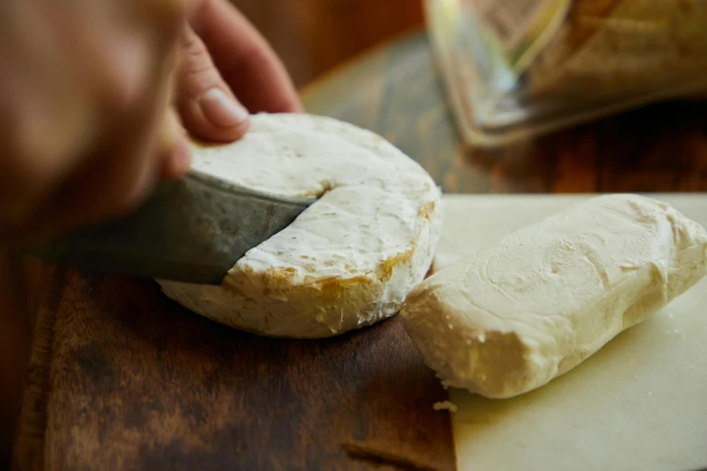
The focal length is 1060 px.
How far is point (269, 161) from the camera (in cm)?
43.0
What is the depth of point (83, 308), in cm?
40.9
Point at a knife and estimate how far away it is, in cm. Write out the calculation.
Pixel: (179, 232)
Edges: (27, 251), (314, 199)
Size in the image = √((314 - 27)² + (251 - 199)²) = 292 px
Actual size ≈ 10.0 cm
Depth = focal length × actual size / size in the image = 1060 × 10.0 / 292 = 36.3 cm
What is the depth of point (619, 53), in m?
0.531
